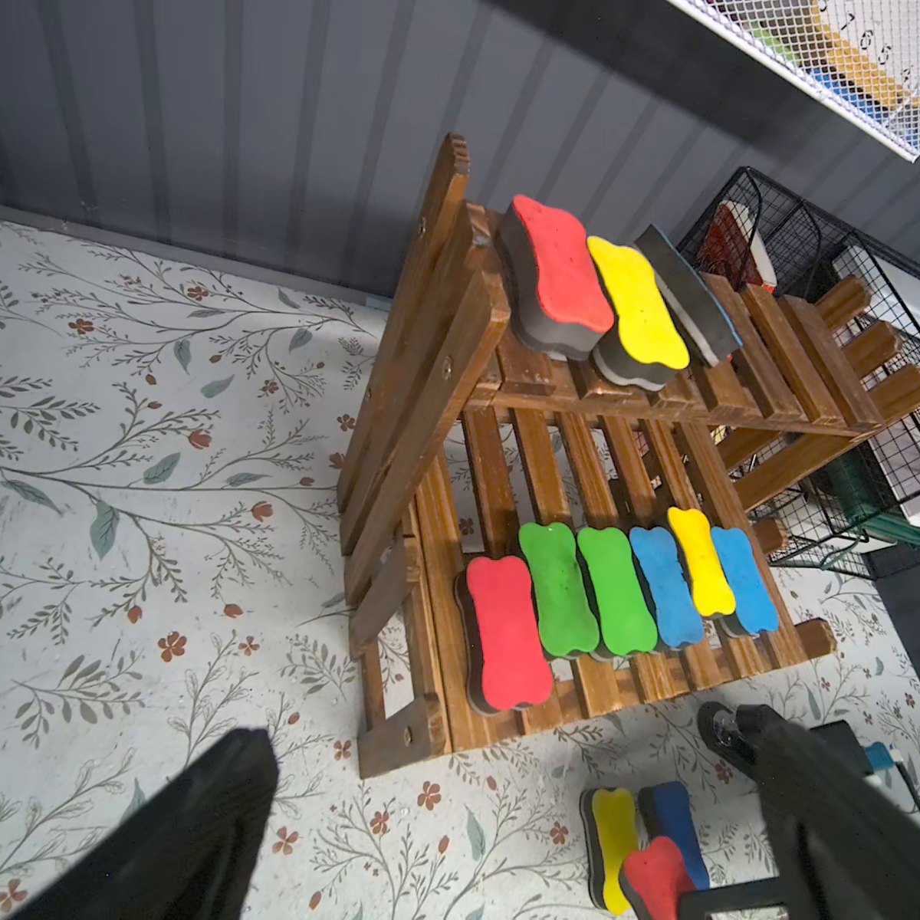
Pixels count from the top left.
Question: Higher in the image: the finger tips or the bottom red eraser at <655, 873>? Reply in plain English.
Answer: The finger tips are higher in the image.

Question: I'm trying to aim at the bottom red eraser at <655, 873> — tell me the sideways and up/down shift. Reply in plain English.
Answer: 8.7 centimeters to the right and 25.4 centimeters down in the gripper frame.

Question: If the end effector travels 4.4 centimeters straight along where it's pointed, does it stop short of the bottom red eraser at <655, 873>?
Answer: Yes.

